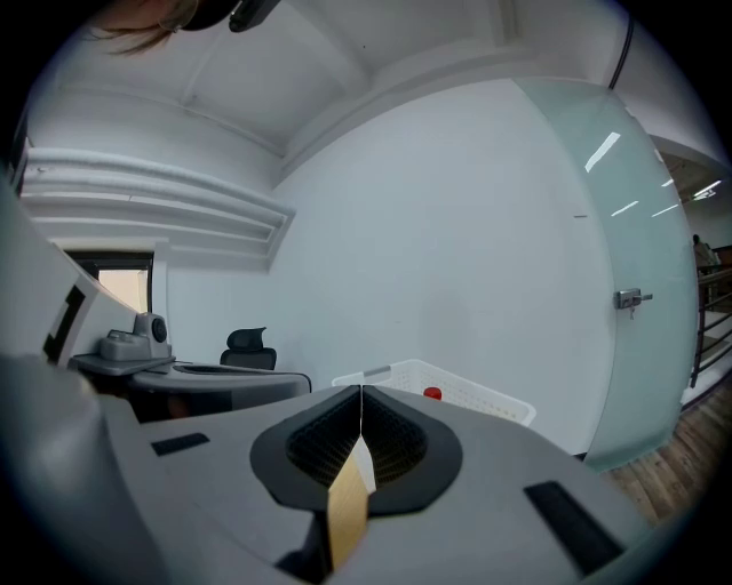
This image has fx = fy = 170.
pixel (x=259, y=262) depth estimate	161 cm
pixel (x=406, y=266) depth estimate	92 cm
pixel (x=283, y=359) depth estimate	159 cm
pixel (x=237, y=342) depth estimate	109 cm
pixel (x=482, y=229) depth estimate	70 cm
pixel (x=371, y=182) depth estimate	100 cm
